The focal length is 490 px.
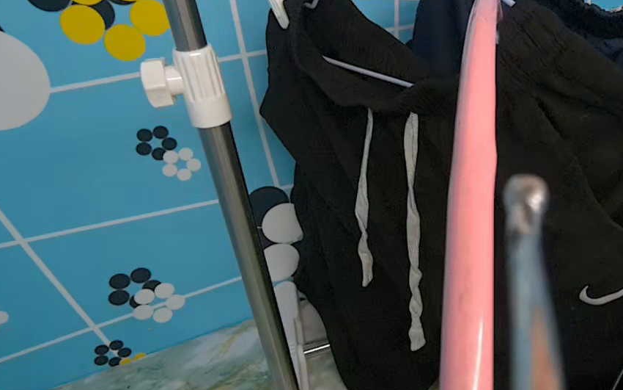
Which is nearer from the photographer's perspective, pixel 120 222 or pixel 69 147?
pixel 69 147

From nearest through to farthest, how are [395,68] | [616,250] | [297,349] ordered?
1. [616,250]
2. [395,68]
3. [297,349]

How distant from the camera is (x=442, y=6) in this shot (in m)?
0.48

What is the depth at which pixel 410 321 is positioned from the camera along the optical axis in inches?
20.52

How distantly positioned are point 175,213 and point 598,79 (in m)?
0.50

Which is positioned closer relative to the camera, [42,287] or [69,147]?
[69,147]

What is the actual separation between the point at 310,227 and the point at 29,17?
0.32 metres

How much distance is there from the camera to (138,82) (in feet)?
1.86

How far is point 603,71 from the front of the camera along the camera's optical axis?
271 mm

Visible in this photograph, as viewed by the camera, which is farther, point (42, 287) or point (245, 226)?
point (42, 287)

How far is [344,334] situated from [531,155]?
1.196ft

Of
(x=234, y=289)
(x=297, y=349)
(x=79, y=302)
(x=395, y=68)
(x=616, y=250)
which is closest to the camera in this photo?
(x=616, y=250)

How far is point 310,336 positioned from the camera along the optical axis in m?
0.69

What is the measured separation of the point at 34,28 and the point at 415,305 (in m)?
0.42

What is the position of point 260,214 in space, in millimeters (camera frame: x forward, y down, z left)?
(675, 22, 55)

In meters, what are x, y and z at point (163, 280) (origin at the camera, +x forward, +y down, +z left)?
(0.683, 0.096, 0.167)

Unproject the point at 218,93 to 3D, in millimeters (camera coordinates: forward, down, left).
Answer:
(371, -66, 58)

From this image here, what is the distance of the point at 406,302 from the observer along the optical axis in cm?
49.9

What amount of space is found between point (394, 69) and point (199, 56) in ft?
0.51

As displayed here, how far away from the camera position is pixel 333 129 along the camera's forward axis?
46.2cm

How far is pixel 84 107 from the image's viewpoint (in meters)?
0.57

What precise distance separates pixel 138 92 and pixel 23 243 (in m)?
0.19

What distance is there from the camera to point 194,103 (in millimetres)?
368
